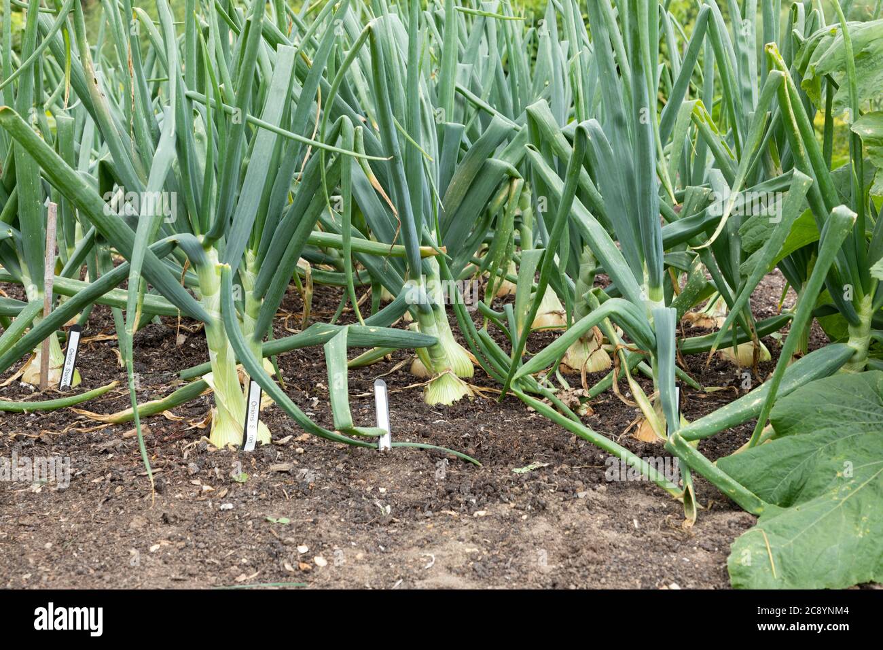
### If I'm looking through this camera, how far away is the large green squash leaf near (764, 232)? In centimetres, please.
183.2 cm

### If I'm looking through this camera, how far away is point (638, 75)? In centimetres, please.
168.7 cm

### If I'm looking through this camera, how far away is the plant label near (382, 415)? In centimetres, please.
186.6 cm

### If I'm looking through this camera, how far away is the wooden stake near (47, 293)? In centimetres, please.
195.5 cm

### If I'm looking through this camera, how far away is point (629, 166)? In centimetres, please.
175.8 cm

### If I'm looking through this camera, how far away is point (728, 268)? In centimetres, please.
195.0 cm

